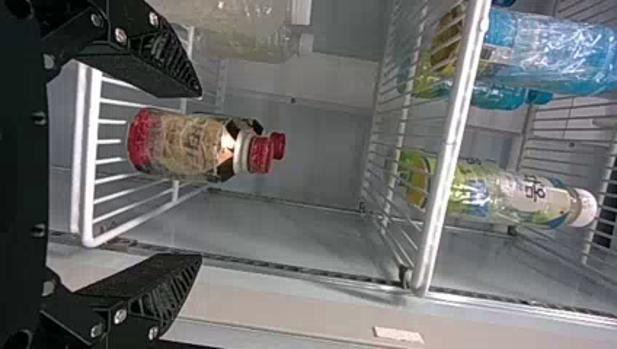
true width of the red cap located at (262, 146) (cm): 2.3
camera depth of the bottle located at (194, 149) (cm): 29.0
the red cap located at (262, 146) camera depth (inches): 12.0
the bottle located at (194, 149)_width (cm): 6.3
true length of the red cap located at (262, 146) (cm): 3.6
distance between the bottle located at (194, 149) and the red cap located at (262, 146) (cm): 6.3
